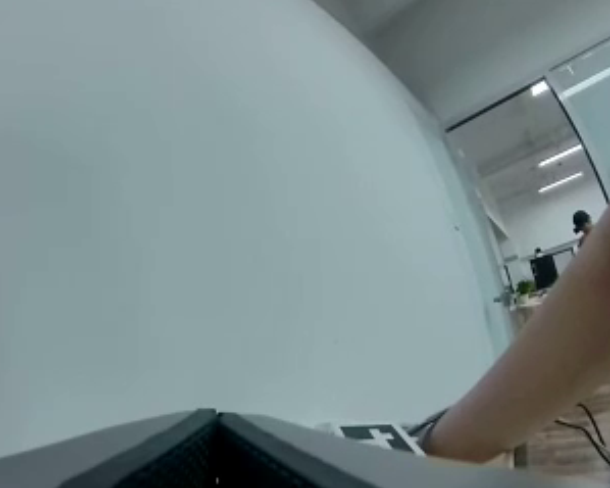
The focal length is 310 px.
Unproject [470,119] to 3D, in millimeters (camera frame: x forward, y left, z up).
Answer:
(2394, -1347, 981)

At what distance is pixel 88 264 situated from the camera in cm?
24.9

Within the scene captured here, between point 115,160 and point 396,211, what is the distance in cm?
76.0

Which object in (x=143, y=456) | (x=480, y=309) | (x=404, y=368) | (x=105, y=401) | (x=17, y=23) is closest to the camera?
(x=143, y=456)

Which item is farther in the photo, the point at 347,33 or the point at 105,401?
the point at 347,33

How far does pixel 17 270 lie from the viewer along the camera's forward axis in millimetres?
194

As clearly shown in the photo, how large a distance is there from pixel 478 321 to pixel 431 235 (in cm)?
48.6

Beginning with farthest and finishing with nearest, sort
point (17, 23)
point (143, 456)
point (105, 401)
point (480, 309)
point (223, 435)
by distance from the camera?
point (480, 309)
point (17, 23)
point (105, 401)
point (223, 435)
point (143, 456)

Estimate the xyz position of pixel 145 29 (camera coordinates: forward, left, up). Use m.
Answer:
(0.423, 0.246, 0.377)

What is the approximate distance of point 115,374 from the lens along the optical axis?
9.20 inches

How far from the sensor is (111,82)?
13.27 inches

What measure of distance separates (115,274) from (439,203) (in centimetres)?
134.7

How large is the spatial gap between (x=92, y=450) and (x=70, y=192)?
0.292m

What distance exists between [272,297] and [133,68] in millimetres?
394

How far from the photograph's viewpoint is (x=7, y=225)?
0.647ft

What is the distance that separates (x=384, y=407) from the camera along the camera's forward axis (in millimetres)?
547

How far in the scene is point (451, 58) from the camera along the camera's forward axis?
8.159ft

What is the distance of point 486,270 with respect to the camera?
5.163 feet

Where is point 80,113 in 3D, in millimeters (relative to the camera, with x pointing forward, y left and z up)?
(289, 256, 165)

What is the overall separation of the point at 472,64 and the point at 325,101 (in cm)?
244.4

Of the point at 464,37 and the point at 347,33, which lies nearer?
the point at 347,33

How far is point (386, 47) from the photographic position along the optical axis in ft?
8.549

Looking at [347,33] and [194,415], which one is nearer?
[194,415]
